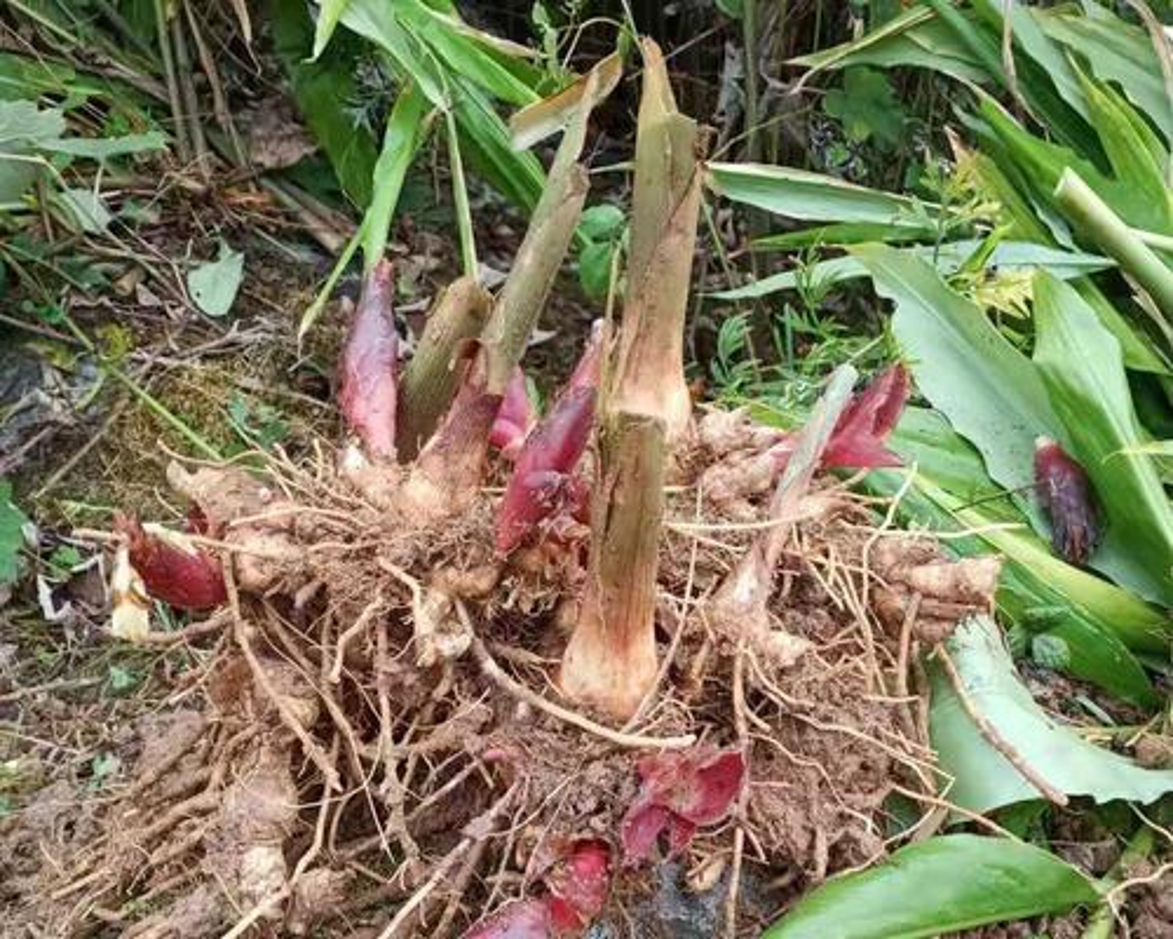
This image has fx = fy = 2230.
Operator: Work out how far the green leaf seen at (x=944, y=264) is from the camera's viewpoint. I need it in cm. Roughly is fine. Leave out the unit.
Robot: 157
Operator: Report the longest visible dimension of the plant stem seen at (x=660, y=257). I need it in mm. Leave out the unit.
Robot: 207
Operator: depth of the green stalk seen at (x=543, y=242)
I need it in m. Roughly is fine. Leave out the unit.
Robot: 1.22
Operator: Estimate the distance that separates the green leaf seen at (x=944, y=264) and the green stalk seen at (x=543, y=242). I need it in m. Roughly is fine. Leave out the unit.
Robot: 0.45
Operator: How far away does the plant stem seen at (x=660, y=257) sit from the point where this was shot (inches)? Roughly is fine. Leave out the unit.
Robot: 45
